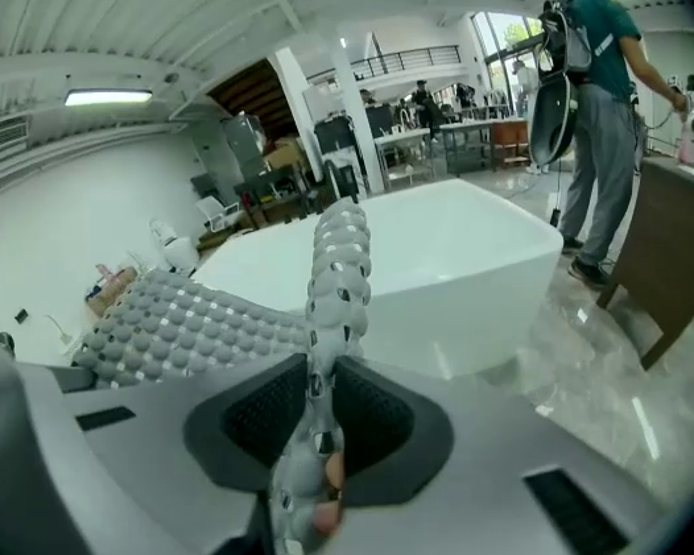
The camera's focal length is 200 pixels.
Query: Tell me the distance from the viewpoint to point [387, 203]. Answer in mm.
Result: Approx. 962 millimeters
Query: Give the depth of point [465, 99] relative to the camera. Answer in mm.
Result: Approx. 4262 millimeters
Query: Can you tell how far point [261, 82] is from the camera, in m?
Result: Approx. 2.41 meters
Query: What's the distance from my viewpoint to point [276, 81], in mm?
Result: Approx. 2435 millimeters
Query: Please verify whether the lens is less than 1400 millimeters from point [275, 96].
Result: No
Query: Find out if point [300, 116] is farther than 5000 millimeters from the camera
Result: No
